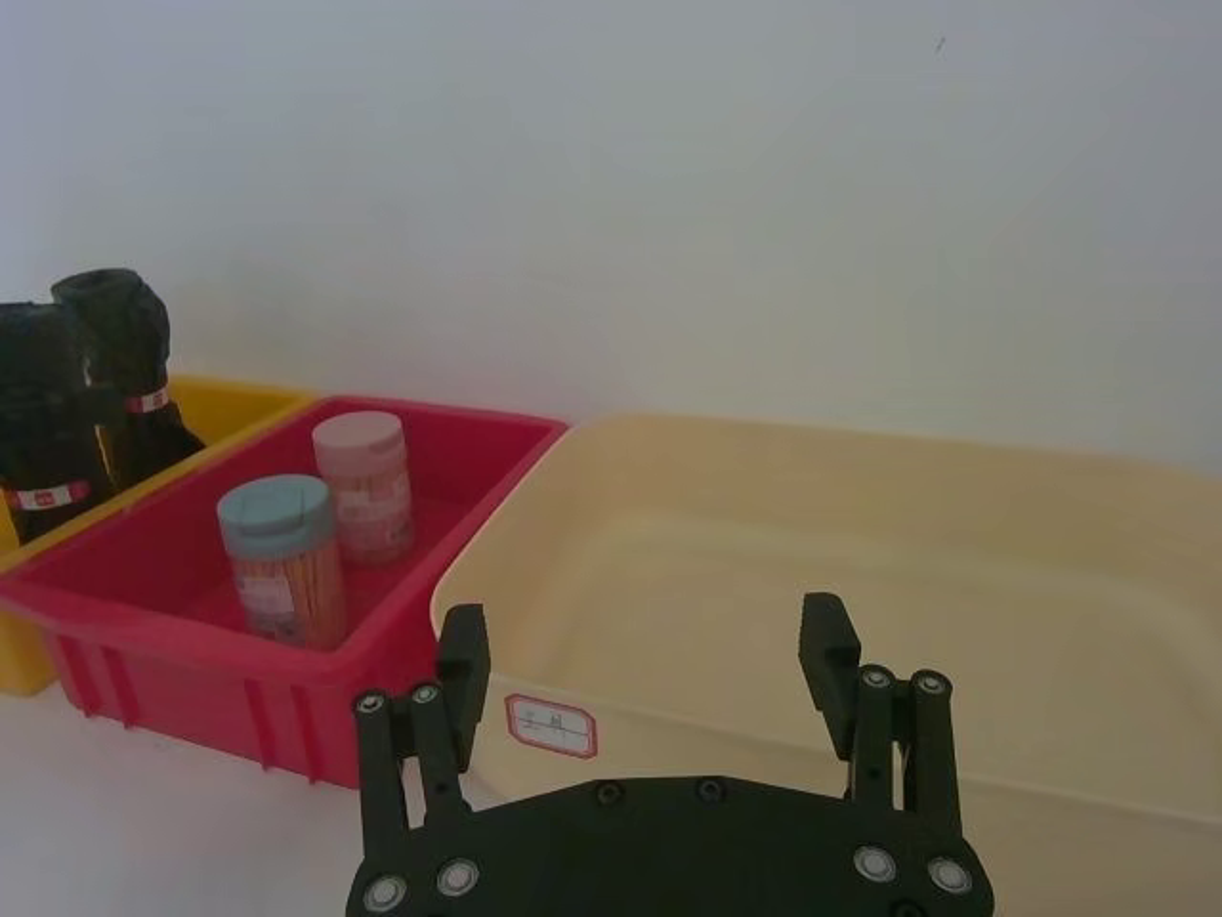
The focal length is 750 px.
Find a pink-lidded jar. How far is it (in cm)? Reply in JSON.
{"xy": [358, 447], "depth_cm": 40.7}
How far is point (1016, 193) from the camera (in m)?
0.36
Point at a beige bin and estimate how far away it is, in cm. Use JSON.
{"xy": [642, 572], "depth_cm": 44.1}
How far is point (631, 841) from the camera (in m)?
0.10
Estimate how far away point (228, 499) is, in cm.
34.5
